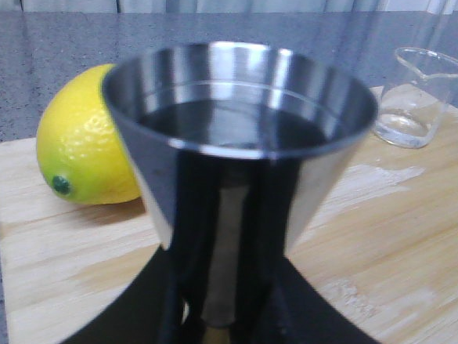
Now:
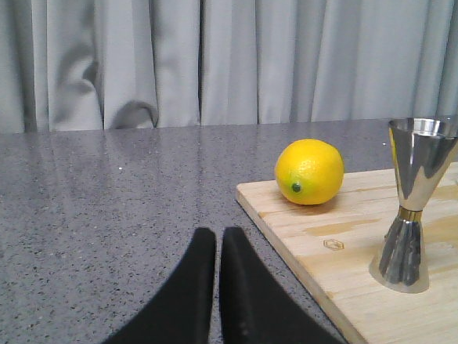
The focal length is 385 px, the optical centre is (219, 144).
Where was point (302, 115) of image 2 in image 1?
[185, 2]
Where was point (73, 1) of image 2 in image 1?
out of view
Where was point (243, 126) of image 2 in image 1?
[91, 15]
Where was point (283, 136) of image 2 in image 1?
[146, 36]
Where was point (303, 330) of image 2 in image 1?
on the gripper
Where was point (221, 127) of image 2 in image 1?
[55, 15]
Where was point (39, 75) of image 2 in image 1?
out of view
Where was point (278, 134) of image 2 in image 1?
[140, 32]
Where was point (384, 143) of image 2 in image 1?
hidden
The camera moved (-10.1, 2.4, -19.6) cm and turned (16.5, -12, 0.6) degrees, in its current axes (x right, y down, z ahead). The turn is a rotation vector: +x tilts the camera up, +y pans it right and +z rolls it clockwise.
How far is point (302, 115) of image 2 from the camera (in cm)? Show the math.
Same point in image 1: (185, 2)
Lens distortion: small
With the camera's turn undone = (185, 2) rotated by (-16.5, 12, -0.6) degrees = (265, 119)
Shift in x = 265 − 302 = -37 px
Pixels from centre = 265 − 219 = 46 px
Depth = (focal length × move right − pixels from centre × move ahead) / shift = (385 × (-10.1) − 46 × (-19.6)) / (-37) = (-3888.5 − (-901.6)) / (-37) = -2986.9 / (-37) = 80.7 cm
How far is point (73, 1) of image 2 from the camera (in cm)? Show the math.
Same point in image 1: out of view, so can't triangulate
Depth by eye ≈ 63.4 cm
